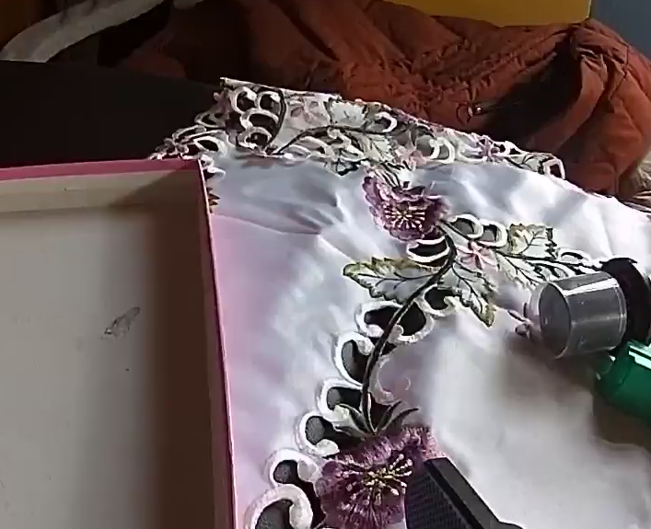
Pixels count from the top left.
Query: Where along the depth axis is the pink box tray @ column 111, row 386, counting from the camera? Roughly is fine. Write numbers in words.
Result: two hundred thirty-one millimetres
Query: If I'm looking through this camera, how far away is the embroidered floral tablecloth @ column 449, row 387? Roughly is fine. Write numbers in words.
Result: two hundred sixty-six millimetres
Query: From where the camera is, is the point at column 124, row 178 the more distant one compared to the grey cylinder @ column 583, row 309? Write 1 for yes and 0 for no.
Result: 1
